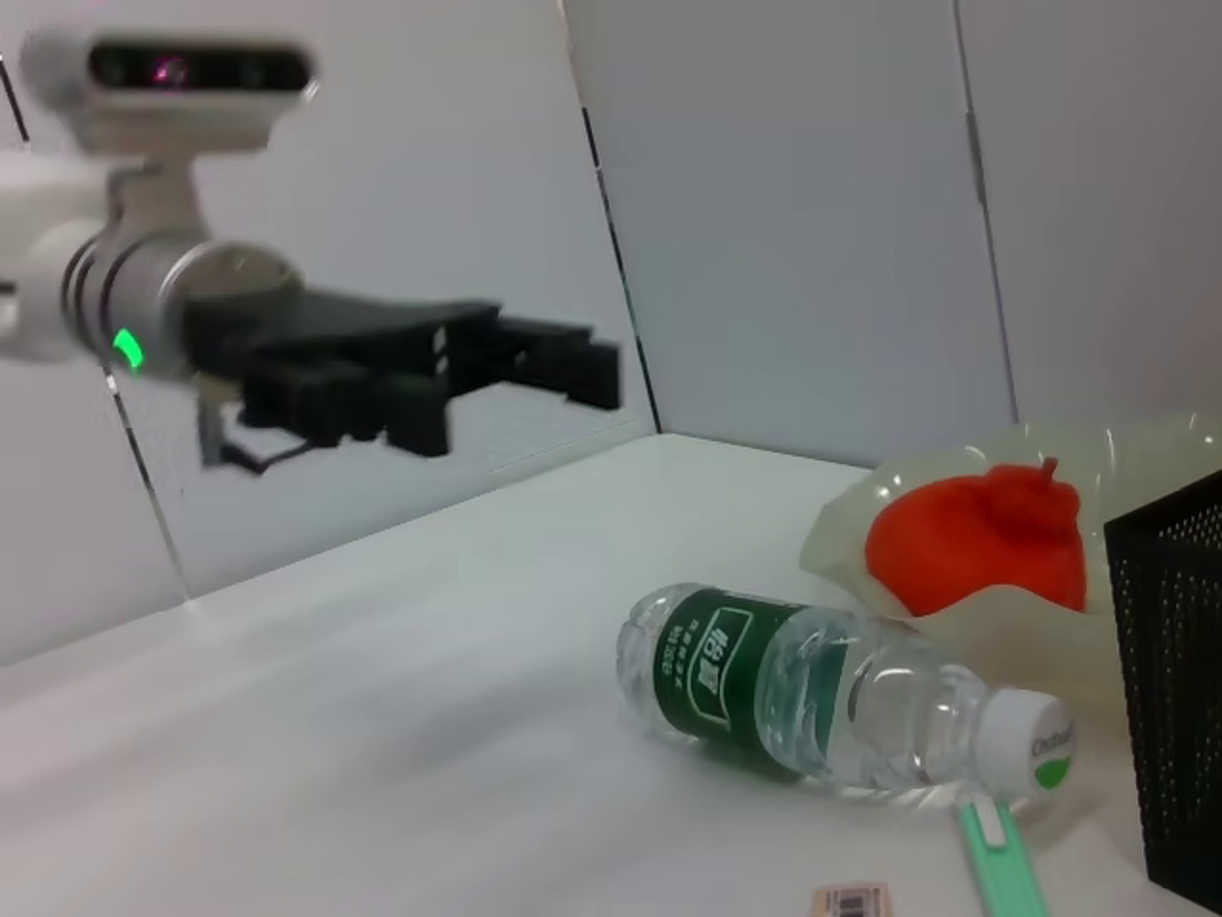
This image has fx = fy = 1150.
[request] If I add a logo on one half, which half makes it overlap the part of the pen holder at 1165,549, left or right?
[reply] right
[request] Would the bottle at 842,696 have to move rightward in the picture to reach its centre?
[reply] no
